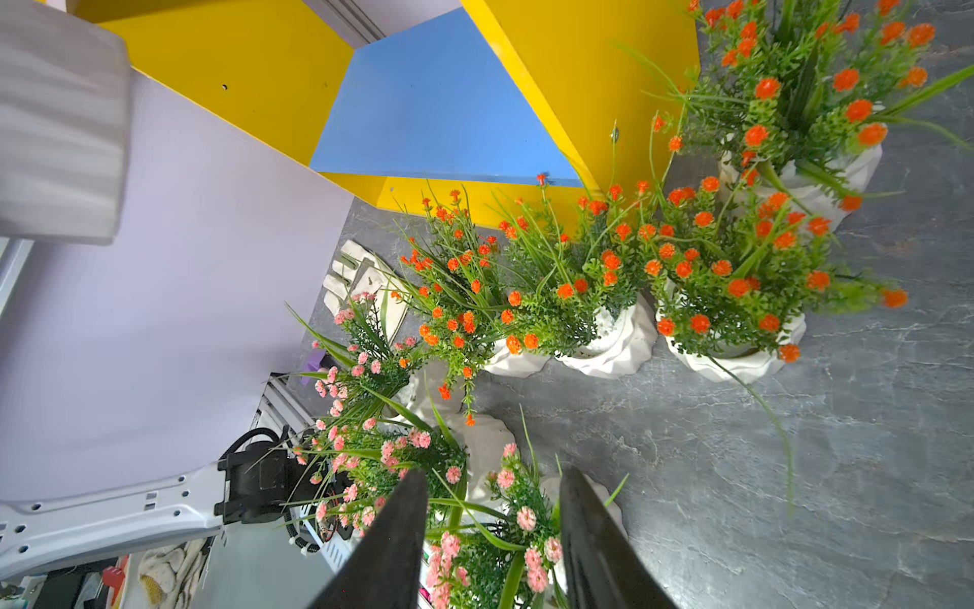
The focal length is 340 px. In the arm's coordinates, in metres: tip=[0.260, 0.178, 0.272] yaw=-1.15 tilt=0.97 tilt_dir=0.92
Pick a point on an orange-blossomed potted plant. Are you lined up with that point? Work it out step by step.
Orange-blossomed potted plant: pixel (813, 77)
Going straight down, the gripper lands at: (661, 450)
Gap right in the picture ≈ 0.120 m
Gap up in the picture ≈ 0.170 m
Picture right, in the arm's axes = (cos(yaw), sin(yaw)) = (cos(-1.15), sin(-1.15)) = (0.408, -0.913)
Picture up, in the arm's axes = (-sin(yaw), cos(yaw)) = (0.913, 0.408)
Move = gap right × picture right + gap up × picture up = 0.120 × (0.408, -0.913) + 0.170 × (0.913, 0.408) = (0.204, -0.040) m
Target = tip + move = (0.260, 0.178) + (0.204, -0.040) = (0.464, 0.138) m
Distance to move = √(0.204² + (-0.040)²) = 0.208 m
Lined up (within 0.02 m)? 0.208 ≥ 0.02, so no
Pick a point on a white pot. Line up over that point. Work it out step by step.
White pot: pixel (614, 356)
Going straight down, the gripper lands at: (661, 450)
Gap right in the picture ≈ -0.011 m
Gap up in the picture ≈ 0.065 m
Picture right, in the arm's axes = (cos(yaw), sin(yaw)) = (cos(-1.15), sin(-1.15)) = (0.408, -0.913)
Picture up, in the arm's axes = (-sin(yaw), cos(yaw)) = (0.913, 0.408)
Move = gap right × picture right + gap up × picture up = -0.011 × (0.408, -0.913) + 0.065 × (0.913, 0.408) = (0.055, 0.037) m
Target = tip + move = (0.260, 0.178) + (0.055, 0.037) = (0.315, 0.215) m
Distance to move = √(0.055² + 0.037²) = 0.066 m
Already lined up (within 0.02 m)? 0.066 ≥ 0.02, so no
